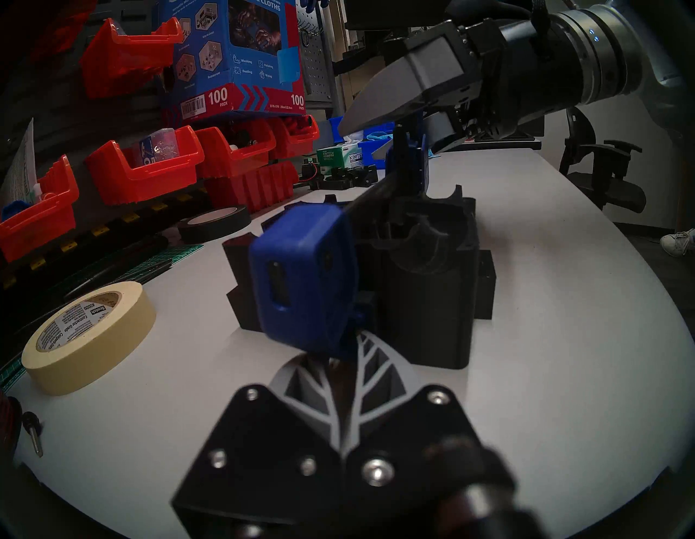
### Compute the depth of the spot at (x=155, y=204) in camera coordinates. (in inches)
19.8in

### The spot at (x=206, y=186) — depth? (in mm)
464mm

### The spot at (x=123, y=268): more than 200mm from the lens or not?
Yes

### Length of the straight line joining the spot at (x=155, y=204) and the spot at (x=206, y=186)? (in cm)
14.6cm

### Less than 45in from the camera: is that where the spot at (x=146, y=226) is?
Yes

